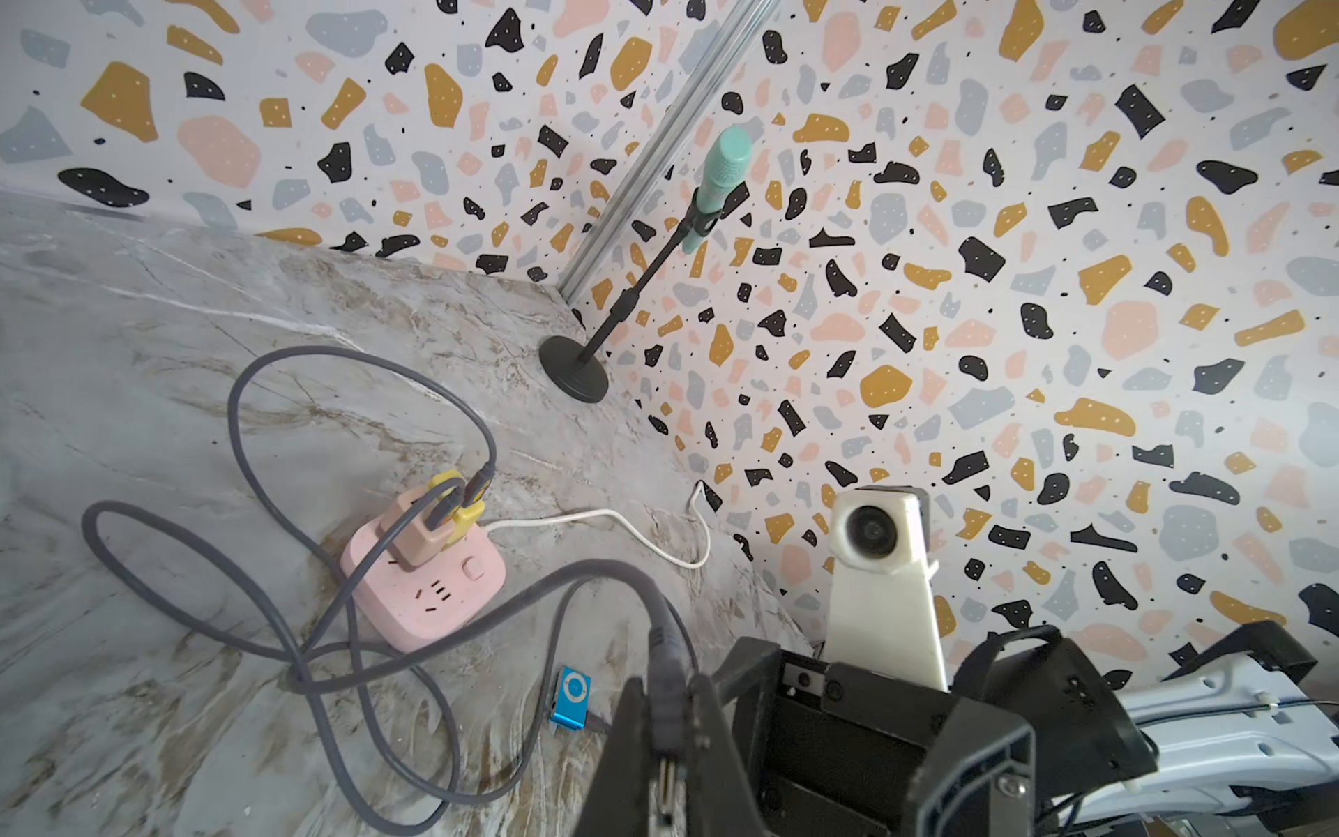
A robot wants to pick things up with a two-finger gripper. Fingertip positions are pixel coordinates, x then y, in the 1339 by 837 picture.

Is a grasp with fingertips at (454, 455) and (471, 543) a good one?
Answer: Yes

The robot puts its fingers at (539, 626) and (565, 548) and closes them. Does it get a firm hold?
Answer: No

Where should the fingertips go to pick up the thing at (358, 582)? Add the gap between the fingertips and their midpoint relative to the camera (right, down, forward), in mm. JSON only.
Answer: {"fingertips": [[409, 476], [485, 520]], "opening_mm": 57, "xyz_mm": [-147, 42, 326]}

